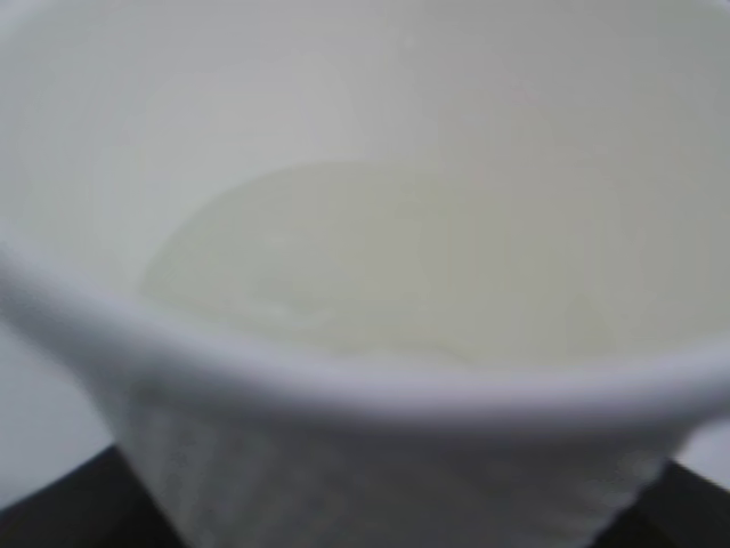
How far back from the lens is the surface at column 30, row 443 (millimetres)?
204

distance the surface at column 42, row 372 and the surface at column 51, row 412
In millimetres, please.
22

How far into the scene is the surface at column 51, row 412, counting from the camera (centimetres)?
21.6

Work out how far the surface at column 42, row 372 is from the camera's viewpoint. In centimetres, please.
23.0

